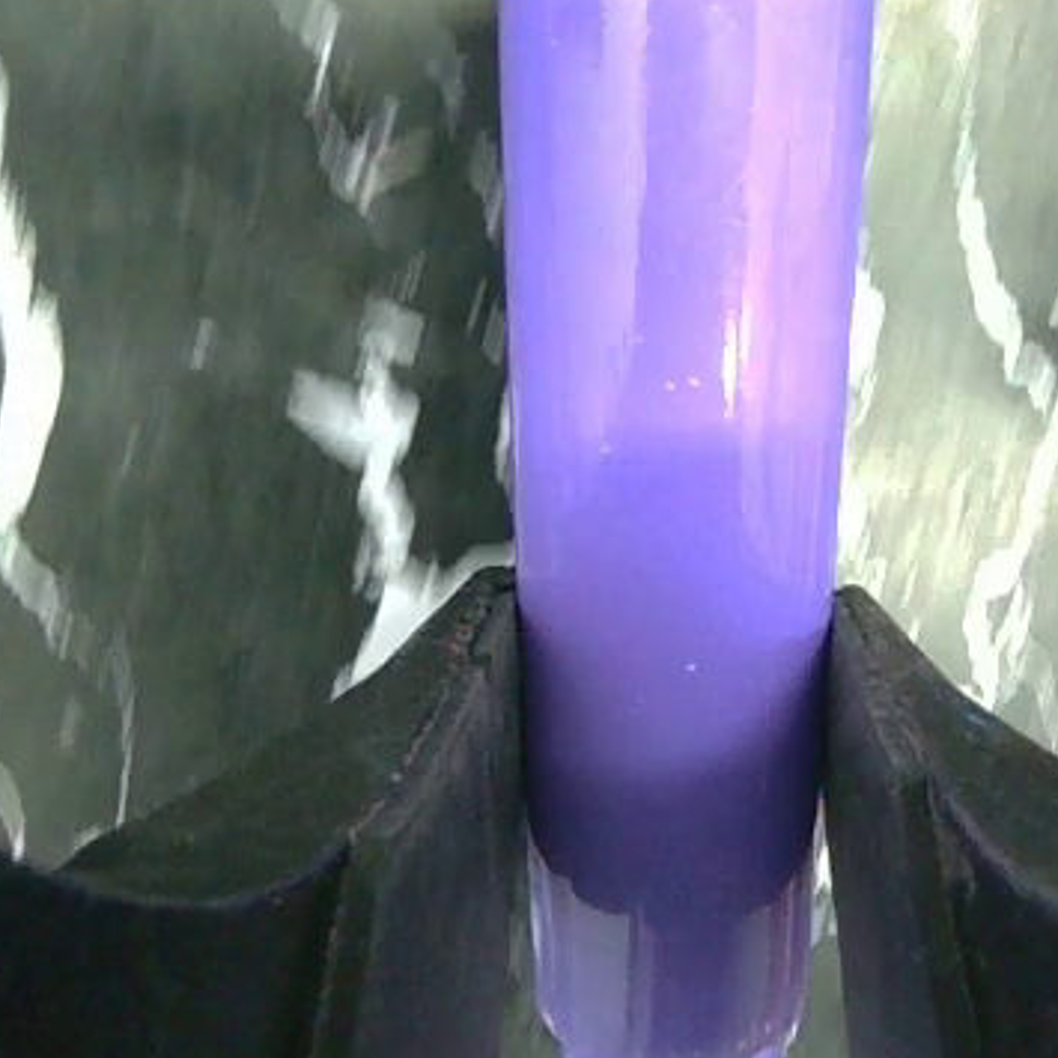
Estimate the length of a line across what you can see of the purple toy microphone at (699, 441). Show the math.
Physical size ≈ 3.0 cm
Edges: (517, 441), (841, 441)
Size in the image = 841 - 517 = 324 px
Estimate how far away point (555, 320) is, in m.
0.111
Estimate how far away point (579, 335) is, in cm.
11.0
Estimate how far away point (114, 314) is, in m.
0.140
